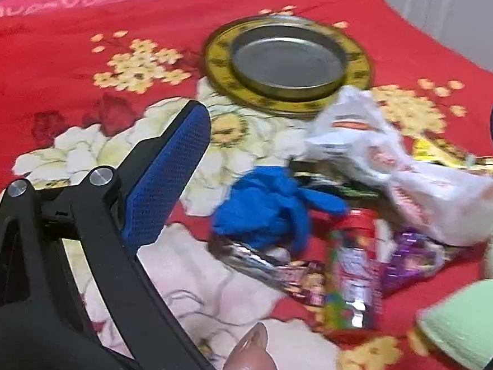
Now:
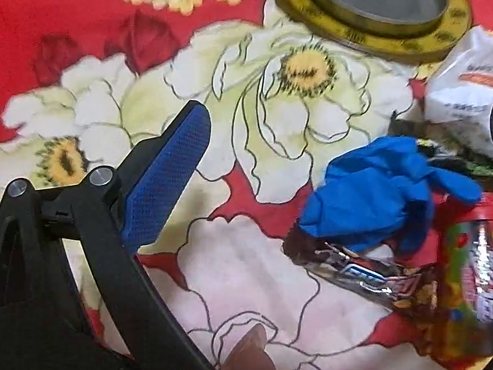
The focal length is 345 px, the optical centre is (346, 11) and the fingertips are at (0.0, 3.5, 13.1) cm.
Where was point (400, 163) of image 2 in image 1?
[273, 183]
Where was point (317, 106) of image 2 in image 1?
[232, 153]
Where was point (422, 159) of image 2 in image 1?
[293, 182]
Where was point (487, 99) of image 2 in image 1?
[351, 139]
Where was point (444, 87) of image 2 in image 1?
[321, 133]
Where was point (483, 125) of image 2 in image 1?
[352, 158]
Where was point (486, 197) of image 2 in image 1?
[354, 211]
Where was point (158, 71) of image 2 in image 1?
[122, 135]
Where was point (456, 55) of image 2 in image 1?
[327, 109]
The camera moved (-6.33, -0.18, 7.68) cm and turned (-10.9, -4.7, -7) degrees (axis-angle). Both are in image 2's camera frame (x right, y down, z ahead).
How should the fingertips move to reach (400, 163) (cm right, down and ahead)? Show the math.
In image 1: (273, 183)
Lens distortion: too large to triangulate
Estimated depth ≈ 13.9 cm
Right of the camera ≈ 2.3 cm
Down from the camera ≈ 6.7 cm
From the fingertips = (right, down, depth) − fingertips = (2.3, 6.7, 13.9) − (0.0, 3.5, 13.1) = (2.3, 3.2, 0.8) cm
Would closing now pinch that exact spot? no
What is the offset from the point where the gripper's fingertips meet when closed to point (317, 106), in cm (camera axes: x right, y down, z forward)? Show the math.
In image 1: (232, 153)
Lens distortion: too large to triangulate
Estimated depth ≈ 19.6 cm
Right of the camera = (x − centre x) × depth / focal length = (317 − 346) × 19.6 / 345 = -1.6 cm
Down from the camera = (y − centre y) × depth / focal length = (106 − 11) × 19.6 / 345 = 5.4 cm
From the fingertips = (right, down, depth) − fingertips = (-1.6, 5.4, 19.6) − (0.0, 3.5, 13.1) = (-1.6, 1.9, 6.5) cm
Would closing now pinch that exact spot? no
